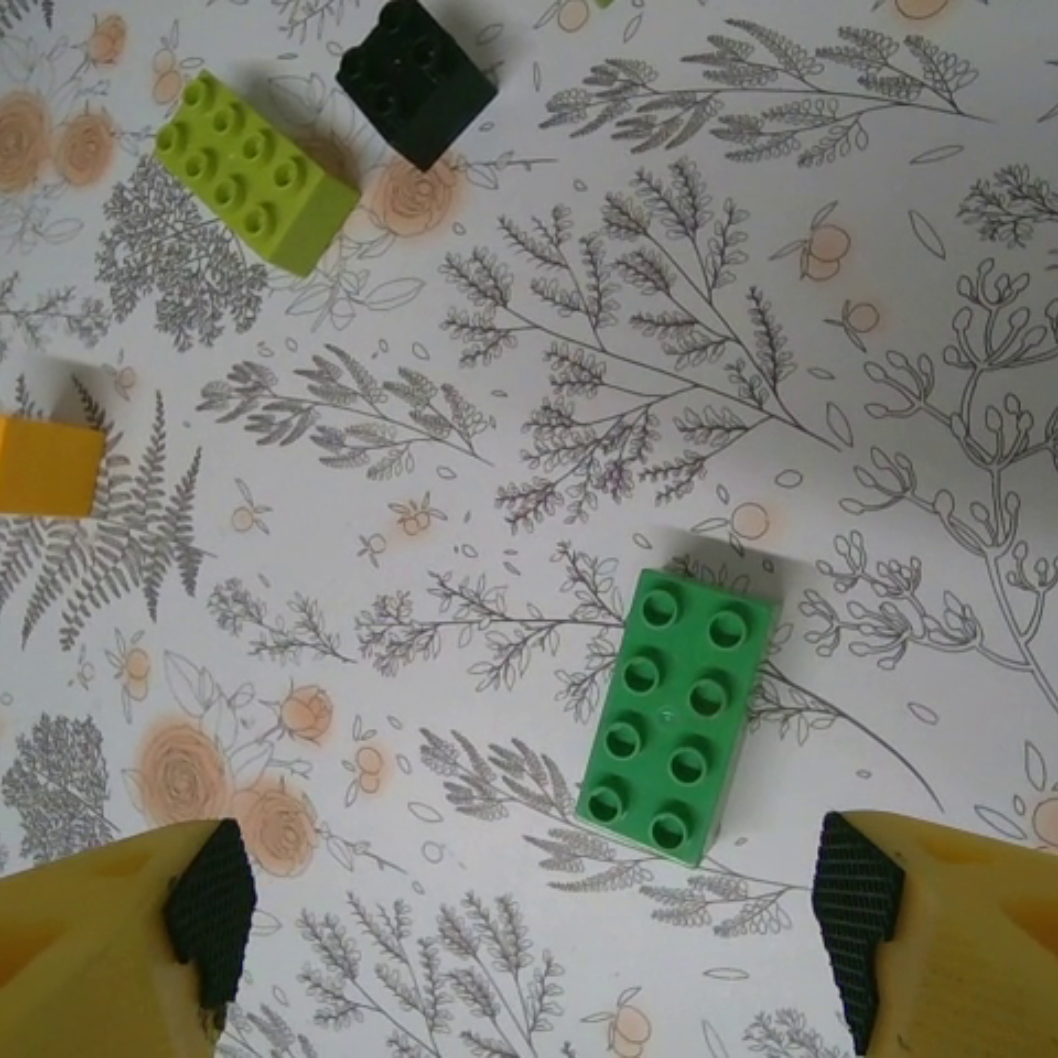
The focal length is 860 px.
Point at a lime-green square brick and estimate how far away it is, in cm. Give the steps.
Location: (245, 170)
Opposite edges: (219, 216), (284, 135)
Apparent size = √((284 − 219)² + (216 − 135)²) = 104 px
True size ≈ 3.1 cm
Depth = focal length × true size ÷ apparent size = 860 × 3.1 ÷ 104 = 25.6 cm
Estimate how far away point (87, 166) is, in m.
0.313
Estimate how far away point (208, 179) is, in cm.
26.2
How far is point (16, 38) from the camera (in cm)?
33.2
